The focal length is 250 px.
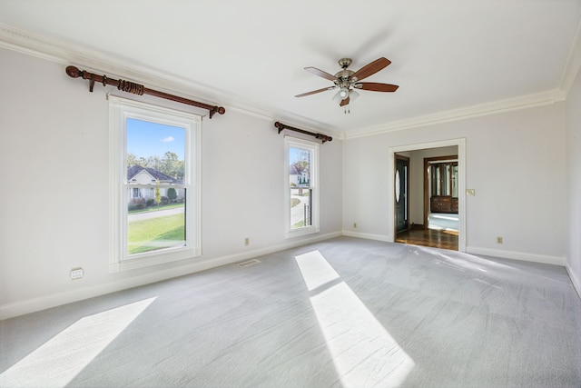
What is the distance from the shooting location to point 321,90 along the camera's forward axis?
2947 mm

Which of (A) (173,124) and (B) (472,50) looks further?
(A) (173,124)

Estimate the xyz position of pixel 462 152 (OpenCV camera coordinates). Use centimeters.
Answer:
(315, -77, 459)

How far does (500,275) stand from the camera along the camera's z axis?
10.8 feet

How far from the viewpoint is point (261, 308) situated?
8.08ft

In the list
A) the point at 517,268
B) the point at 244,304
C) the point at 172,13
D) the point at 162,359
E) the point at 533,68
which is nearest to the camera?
the point at 162,359

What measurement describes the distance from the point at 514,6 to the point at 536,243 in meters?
3.61

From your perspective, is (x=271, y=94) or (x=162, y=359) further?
(x=271, y=94)

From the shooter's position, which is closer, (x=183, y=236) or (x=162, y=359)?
(x=162, y=359)

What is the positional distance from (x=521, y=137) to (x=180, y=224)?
5459mm

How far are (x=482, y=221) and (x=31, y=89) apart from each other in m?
6.33

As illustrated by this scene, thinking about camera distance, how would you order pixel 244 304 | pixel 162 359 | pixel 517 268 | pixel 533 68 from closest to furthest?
pixel 162 359 < pixel 244 304 < pixel 533 68 < pixel 517 268

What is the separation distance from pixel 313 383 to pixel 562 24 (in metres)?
3.54

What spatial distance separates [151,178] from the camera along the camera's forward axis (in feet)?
10.5

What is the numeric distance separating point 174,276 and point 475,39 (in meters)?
4.31

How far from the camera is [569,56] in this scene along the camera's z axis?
8.92 feet

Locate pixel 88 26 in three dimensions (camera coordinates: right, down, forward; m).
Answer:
(-1.81, -1.50, 2.25)

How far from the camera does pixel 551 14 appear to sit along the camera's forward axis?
2086 millimetres

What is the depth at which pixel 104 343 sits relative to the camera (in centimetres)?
191

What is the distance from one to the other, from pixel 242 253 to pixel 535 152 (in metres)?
4.90

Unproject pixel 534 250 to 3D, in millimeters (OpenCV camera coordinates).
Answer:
(3823, 883, 3928)

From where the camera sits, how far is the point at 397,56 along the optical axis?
272 centimetres

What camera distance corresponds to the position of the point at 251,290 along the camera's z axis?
290 cm
